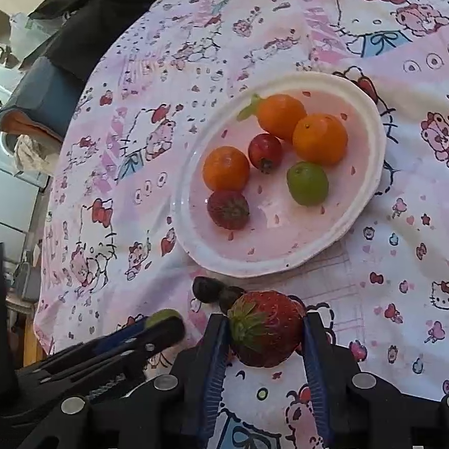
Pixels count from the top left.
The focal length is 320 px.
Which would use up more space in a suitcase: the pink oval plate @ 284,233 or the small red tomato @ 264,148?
the pink oval plate

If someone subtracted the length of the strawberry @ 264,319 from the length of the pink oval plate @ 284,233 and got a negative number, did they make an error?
yes

